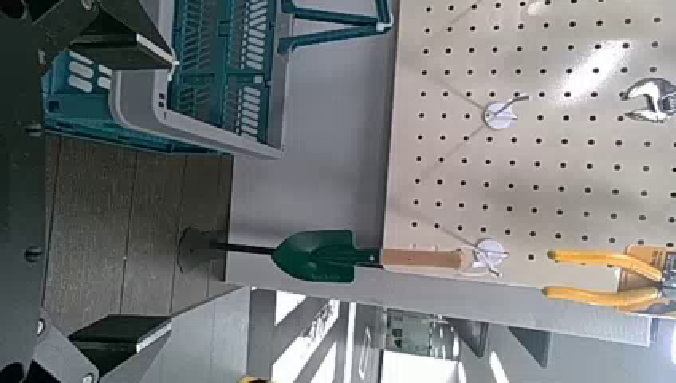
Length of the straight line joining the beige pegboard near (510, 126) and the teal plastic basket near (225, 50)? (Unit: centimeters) 35.8 cm
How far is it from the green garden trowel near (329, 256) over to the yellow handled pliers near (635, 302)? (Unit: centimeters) 30.3 cm
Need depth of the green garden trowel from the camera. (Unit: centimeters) 38.5 cm
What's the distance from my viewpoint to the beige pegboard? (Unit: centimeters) 43.2 cm
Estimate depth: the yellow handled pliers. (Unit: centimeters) 32.8 cm
